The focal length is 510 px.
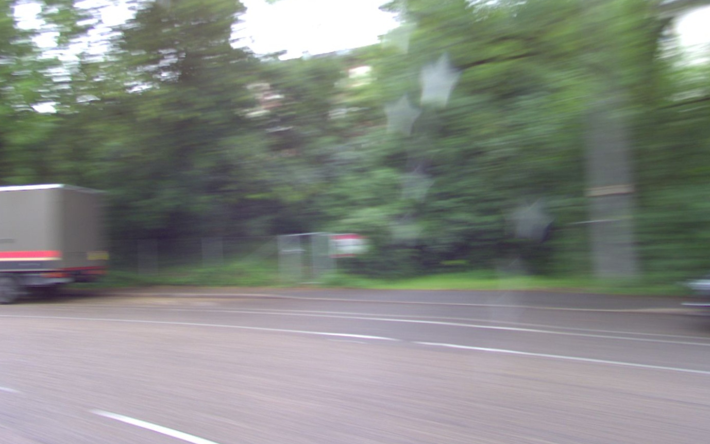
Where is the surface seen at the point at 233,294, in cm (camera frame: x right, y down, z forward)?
(-352, 202, 1449)

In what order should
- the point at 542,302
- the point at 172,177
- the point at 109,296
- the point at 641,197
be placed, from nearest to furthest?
the point at 542,302 < the point at 641,197 < the point at 109,296 < the point at 172,177

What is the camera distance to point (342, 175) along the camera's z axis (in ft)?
61.0

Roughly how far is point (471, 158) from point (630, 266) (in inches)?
464

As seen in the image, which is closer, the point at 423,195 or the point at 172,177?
the point at 172,177

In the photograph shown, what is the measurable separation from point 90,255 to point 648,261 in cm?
1382

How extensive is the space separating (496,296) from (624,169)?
386 centimetres

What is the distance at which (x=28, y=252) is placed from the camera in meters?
12.6

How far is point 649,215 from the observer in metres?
11.0

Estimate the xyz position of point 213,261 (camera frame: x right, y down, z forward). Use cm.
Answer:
(-501, 135, 1777)

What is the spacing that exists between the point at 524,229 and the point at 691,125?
6.50 meters

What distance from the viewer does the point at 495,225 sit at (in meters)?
18.4

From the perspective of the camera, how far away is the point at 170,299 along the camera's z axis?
46.2ft

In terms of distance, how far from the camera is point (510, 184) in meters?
20.0

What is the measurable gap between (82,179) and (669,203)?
701 inches

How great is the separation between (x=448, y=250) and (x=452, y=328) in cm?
1139

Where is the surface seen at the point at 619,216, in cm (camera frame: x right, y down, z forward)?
(555, -9, 1142)

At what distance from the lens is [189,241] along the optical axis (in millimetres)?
17805

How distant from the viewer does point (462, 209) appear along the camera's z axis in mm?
19302

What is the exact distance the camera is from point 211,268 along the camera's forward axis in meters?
16.9

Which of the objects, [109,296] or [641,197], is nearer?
[641,197]

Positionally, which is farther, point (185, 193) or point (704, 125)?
point (185, 193)

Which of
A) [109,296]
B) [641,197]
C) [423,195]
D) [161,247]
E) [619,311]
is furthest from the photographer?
[423,195]
